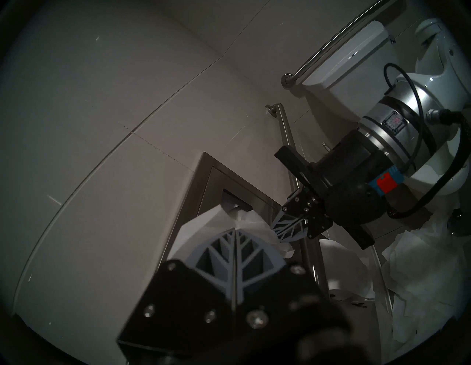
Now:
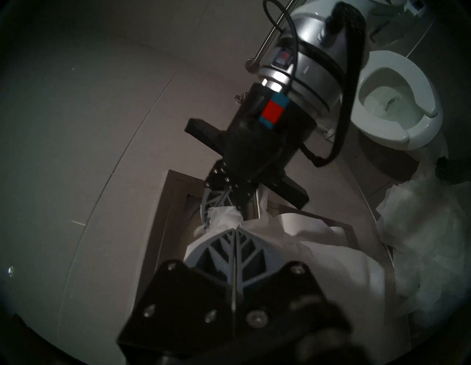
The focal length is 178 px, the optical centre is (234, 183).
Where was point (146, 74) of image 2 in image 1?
[186, 51]
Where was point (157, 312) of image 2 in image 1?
on the gripper
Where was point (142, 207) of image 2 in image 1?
[166, 187]
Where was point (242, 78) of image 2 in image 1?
[274, 89]
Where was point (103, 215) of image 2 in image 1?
[107, 182]
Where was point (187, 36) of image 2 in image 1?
[232, 33]
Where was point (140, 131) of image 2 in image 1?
[175, 99]
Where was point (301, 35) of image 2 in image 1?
moved
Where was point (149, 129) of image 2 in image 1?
[185, 101]
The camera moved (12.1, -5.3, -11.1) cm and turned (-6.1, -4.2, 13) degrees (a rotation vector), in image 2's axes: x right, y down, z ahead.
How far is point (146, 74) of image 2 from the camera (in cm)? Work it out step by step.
In image 1: (186, 51)
Lens distortion: too large to triangulate
Depth: about 69.8 cm
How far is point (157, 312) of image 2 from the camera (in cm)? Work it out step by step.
In image 1: it moves with the camera, so can't triangulate
Depth: about 5.4 cm
